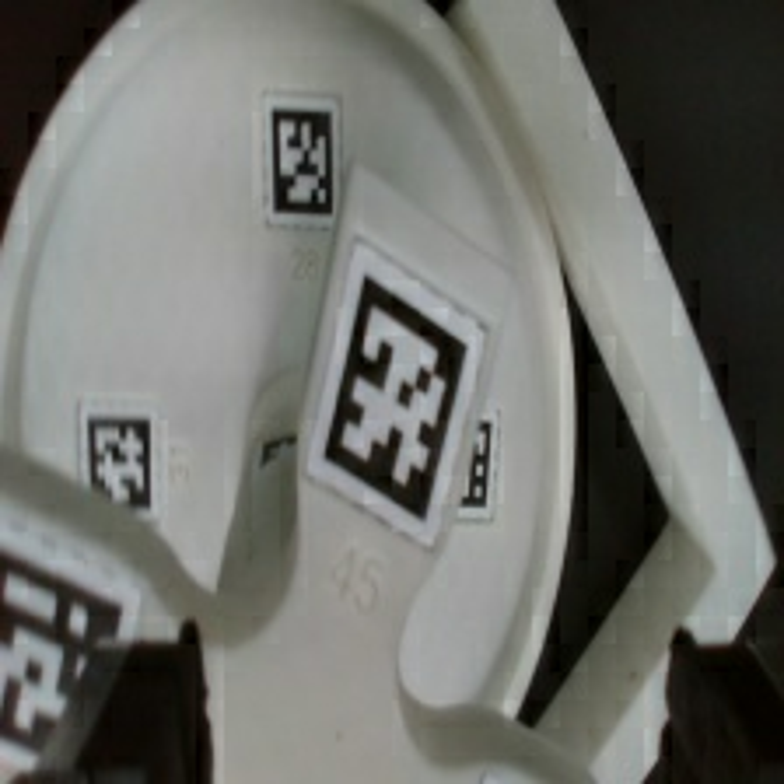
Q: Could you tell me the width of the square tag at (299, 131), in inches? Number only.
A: 0.9
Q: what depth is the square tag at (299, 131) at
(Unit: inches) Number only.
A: 7.5
